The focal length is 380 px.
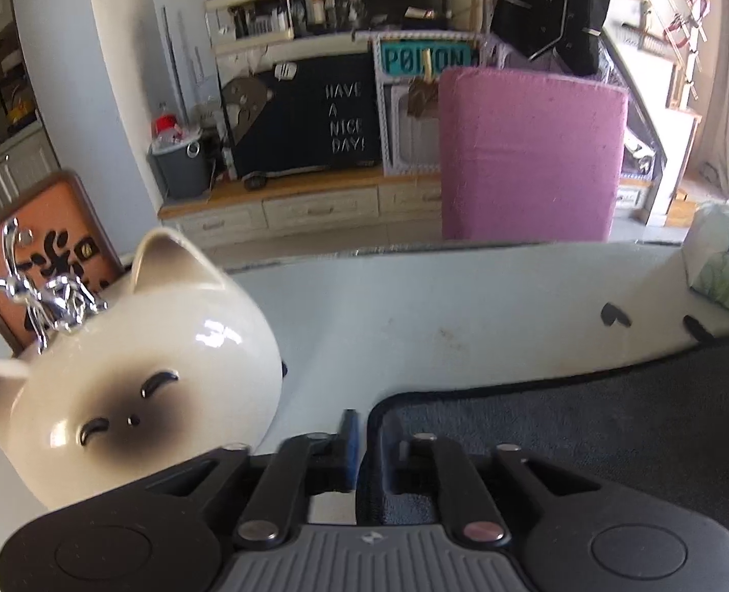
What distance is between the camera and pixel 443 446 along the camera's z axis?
0.094m

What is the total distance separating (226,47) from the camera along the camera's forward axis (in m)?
1.162

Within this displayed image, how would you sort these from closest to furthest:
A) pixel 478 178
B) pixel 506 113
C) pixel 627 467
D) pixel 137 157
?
pixel 627 467, pixel 506 113, pixel 478 178, pixel 137 157

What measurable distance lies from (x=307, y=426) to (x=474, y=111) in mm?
1168

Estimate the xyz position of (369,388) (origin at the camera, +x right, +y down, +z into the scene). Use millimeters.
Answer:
(3, 54, 220)

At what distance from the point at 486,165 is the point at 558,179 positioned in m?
0.297

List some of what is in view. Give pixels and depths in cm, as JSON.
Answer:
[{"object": "white table", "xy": [423, 316], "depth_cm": 26.0}, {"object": "white ceramic cat bank", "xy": [132, 377], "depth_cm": 12.8}, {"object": "dark grey towel", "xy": [602, 428], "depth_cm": 17.6}]

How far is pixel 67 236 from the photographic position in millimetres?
139

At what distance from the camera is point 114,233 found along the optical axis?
155.3cm

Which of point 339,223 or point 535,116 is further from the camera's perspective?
point 339,223

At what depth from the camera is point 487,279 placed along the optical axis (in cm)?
28.3

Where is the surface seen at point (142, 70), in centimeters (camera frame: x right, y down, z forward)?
(-99.1, -104.2, 128.3)

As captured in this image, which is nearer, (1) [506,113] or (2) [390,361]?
(2) [390,361]

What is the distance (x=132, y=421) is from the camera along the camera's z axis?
12.5 centimetres

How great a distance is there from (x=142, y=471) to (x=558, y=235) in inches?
60.25

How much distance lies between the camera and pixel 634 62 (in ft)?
3.507

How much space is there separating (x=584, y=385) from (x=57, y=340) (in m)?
0.279

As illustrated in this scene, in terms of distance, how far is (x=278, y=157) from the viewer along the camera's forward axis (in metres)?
1.490
